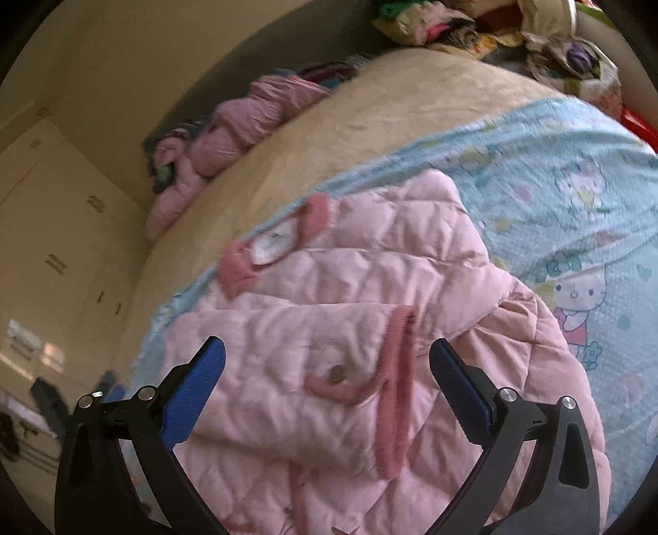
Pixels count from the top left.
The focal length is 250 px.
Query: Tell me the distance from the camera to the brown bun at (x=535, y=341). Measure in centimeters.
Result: Not in view.
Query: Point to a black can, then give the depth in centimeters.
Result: Not in the image.
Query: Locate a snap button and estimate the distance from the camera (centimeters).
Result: (x=338, y=374), 19.1 centimetres
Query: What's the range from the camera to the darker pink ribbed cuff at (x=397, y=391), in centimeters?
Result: Approximately 16.8 centimetres.
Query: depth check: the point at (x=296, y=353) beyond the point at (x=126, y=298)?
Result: No.
